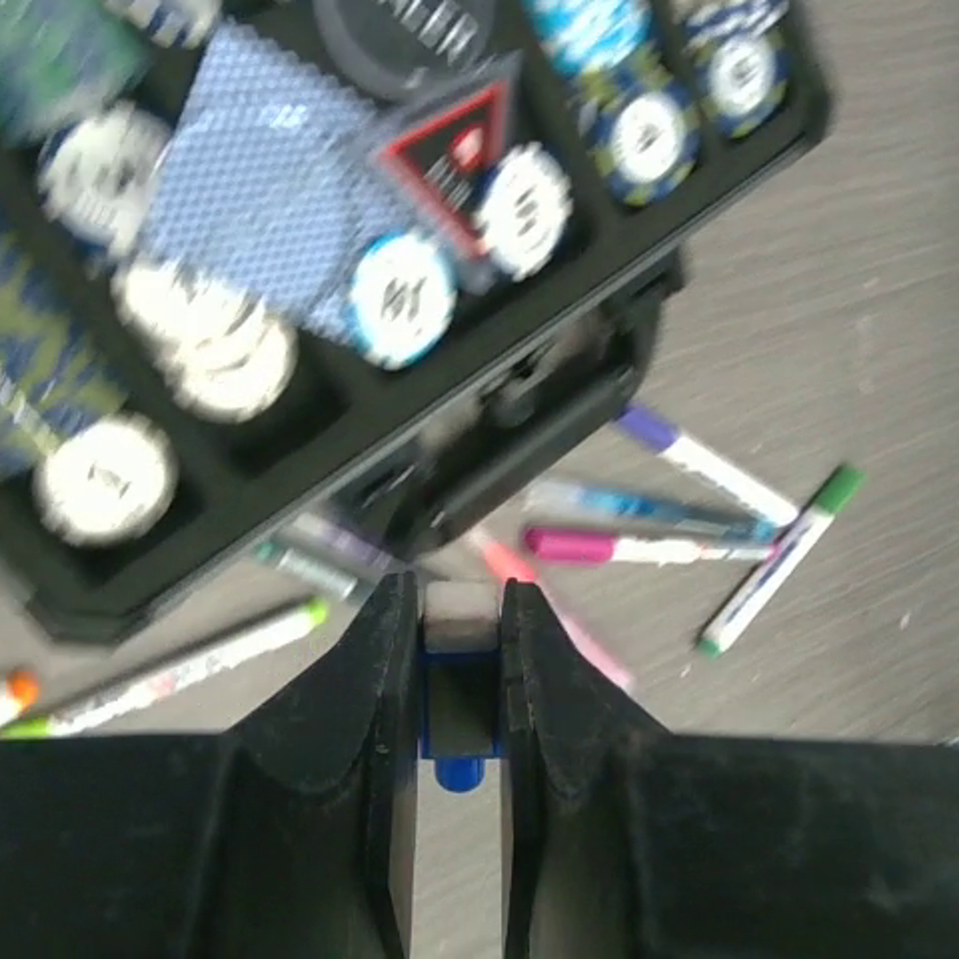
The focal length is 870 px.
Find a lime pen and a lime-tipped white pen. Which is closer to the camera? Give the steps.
Lime pen: pixel (748, 600), depth ~ 42.1 cm
Lime-tipped white pen: pixel (284, 628), depth ~ 31.7 cm
Depths: 31.7 < 42.1
Answer: lime-tipped white pen
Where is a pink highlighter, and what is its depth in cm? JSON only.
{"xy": [484, 540], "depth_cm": 35.0}
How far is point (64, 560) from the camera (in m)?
0.24
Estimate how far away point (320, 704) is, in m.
0.09
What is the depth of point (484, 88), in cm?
26.3
